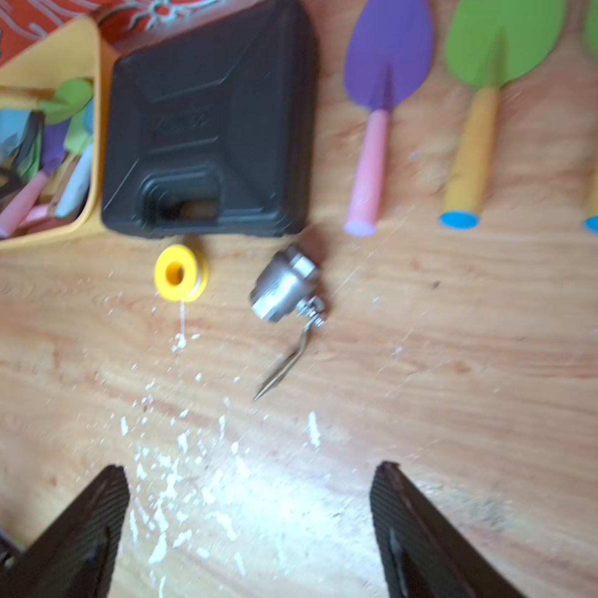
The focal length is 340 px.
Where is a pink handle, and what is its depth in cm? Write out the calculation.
Position in the image: (371, 171)
Opposite edges: (358, 236), (386, 110)
Size in pixels = sqrt((386 - 358)**2 + (236 - 110)**2) = 129 px
Real size ~ 10.7 cm
Distance from the camera = focal length * real size / size in pixels = 340 * 10.7 / 129 = 28.2 cm
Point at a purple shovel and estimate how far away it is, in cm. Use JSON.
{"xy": [391, 42], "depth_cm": 29.6}
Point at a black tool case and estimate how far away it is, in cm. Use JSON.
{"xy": [212, 94], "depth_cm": 31.4}
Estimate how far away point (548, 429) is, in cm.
23.5
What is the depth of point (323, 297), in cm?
31.8
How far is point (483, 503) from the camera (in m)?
0.25
